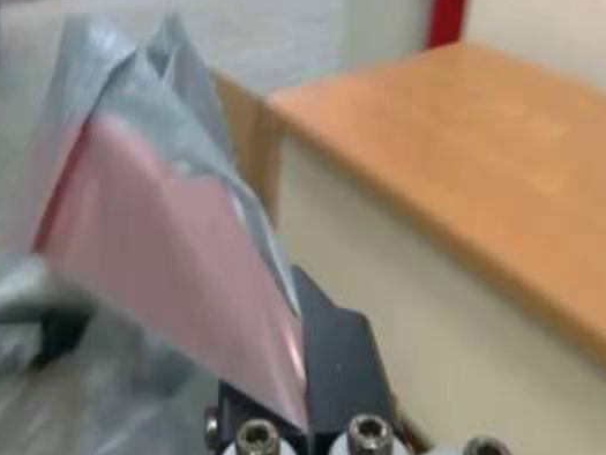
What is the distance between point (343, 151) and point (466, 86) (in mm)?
208

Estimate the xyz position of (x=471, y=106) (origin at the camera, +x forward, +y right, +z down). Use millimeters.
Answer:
(597, 172, -93)

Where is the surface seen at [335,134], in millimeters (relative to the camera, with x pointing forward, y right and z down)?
(528, 29, -65)

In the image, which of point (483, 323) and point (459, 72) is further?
point (459, 72)

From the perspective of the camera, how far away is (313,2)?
100.42 inches

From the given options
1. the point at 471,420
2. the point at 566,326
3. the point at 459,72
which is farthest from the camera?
the point at 459,72

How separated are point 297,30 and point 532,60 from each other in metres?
1.635

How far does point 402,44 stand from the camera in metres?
1.207

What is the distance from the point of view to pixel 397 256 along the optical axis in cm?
49.6

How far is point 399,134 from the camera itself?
0.539 m

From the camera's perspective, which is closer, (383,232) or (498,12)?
(383,232)

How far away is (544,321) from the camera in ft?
1.269

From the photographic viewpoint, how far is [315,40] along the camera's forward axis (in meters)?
2.203

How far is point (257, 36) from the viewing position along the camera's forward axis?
7.289ft

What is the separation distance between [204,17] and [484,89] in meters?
1.876

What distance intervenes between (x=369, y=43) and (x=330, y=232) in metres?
0.747

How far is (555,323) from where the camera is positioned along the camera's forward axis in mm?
380
